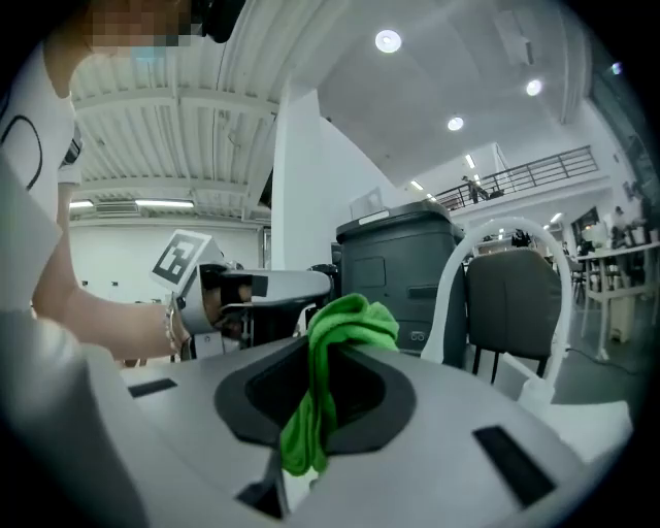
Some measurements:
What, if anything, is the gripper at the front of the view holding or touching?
The gripper is holding a soft green cloth.
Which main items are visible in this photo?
A green cloth, a large dark bin with a lid, chairs, a white table, a person holding a device with a marker cube, and a balcony railing are visible.
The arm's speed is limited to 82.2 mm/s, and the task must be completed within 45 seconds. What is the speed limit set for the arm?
82.2 mm/s
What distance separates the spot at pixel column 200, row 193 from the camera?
229.0 centimetres
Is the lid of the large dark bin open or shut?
It appears shut.
